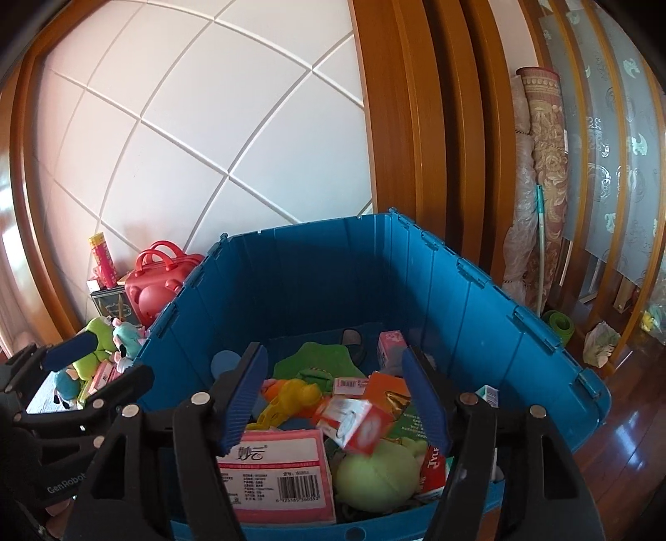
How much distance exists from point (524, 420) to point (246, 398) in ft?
0.343

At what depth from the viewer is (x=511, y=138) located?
570 mm

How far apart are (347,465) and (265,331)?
0.541 m

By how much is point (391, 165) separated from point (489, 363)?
576 mm

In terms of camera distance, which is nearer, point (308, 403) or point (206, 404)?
point (206, 404)

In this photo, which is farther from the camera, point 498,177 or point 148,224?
point 148,224

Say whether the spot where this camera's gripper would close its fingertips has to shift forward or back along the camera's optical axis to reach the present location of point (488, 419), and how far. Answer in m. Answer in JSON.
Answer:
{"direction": "back", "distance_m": 0.067}

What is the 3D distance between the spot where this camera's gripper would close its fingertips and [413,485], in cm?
13.9

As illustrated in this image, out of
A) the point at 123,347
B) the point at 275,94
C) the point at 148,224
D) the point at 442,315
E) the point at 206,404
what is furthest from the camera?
the point at 148,224

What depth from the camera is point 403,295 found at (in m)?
0.520

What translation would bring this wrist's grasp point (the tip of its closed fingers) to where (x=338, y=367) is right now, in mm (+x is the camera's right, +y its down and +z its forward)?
(12, 141, 385)

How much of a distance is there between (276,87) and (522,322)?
821mm

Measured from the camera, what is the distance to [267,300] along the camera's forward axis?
63.6 cm

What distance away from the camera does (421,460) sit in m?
0.172

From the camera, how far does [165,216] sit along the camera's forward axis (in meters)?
0.732

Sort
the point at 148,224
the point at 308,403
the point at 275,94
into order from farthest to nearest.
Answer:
the point at 148,224
the point at 275,94
the point at 308,403

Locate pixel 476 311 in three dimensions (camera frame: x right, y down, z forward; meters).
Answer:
(0.172, 0.035, 0.269)

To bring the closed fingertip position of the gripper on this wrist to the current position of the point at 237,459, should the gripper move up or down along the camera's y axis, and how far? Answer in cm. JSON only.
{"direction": "down", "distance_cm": 10.4}

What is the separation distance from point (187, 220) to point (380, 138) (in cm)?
66.2

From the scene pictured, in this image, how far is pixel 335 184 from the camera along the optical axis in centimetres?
76.2

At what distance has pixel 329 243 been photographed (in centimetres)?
59.3

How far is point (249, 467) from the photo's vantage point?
153 mm

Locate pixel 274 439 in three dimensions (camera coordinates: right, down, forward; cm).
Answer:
(-4.7, 12.6, 17.4)

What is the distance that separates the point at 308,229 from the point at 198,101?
0.578 metres

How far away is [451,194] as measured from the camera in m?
0.673

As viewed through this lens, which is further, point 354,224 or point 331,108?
point 331,108

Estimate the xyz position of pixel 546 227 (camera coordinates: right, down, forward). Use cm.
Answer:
(81.4, -20.9, 70.3)
